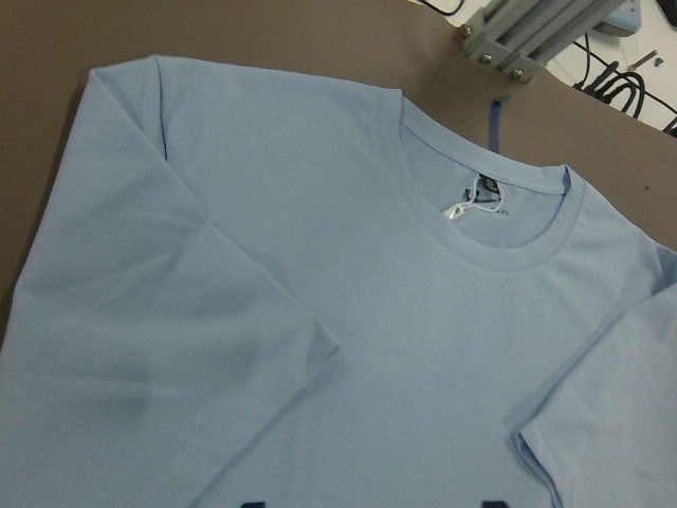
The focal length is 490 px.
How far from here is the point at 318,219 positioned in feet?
0.943

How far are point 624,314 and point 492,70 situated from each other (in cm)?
21.9

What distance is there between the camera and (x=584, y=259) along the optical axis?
1.257 feet

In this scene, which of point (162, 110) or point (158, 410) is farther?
point (162, 110)

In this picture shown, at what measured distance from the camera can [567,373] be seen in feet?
1.114

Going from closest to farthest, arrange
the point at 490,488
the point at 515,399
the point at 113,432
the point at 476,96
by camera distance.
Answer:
the point at 113,432, the point at 490,488, the point at 515,399, the point at 476,96

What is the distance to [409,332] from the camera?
0.958 feet

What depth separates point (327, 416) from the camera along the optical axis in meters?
0.255

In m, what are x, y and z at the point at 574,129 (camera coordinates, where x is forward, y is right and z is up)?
(0.430, 0.206, 0.111)

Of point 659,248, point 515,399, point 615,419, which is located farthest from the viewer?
point 659,248

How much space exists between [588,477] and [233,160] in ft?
0.982

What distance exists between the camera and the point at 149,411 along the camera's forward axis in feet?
0.718

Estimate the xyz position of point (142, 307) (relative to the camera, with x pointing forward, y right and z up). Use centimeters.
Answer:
(23.1, -9.2, -2.4)

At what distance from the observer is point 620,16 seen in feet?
2.257

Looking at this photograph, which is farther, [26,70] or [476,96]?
[476,96]

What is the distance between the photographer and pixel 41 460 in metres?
0.196

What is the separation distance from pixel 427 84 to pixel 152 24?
191mm

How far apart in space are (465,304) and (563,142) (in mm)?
195

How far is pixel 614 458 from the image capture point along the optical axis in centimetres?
33.3

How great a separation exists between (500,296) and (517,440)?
91 mm

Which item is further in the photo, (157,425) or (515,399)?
(515,399)

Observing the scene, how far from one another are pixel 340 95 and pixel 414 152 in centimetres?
6.3

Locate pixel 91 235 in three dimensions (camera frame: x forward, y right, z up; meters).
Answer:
(0.230, -0.116, 0.010)
